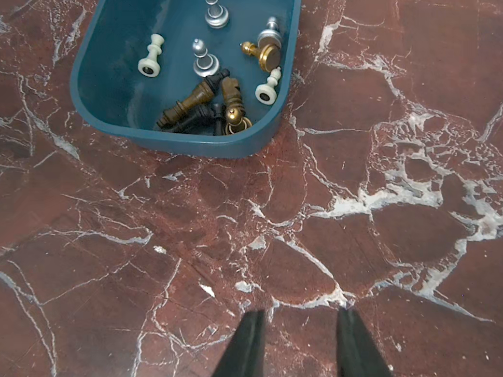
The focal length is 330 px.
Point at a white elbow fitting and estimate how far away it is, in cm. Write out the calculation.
Position in the image: (147, 65)
Endpoints: (145, 75), (163, 37)
Apparent size = sqrt((163 - 145)^2 + (75 - 37)^2) = 42 px
Physical size: about 4.1 cm
Distance = focal length * physical size / apparent size = 330 * 4.1 / 42 = 32.2 cm
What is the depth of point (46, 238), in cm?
26.6
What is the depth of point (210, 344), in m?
0.239
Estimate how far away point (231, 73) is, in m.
0.319
